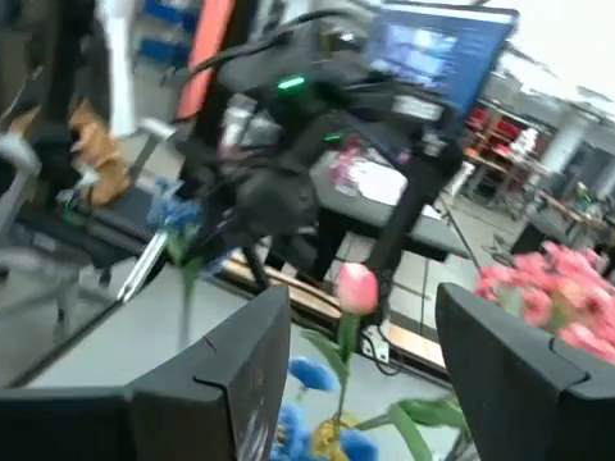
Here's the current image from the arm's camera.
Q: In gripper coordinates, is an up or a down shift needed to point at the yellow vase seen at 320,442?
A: down
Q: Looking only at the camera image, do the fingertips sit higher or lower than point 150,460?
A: higher
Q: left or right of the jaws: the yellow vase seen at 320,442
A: left
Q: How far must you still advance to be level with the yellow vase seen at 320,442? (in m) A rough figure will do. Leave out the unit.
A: 0.26
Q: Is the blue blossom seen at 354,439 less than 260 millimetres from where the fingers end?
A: yes
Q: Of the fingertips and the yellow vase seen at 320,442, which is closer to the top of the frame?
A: the fingertips
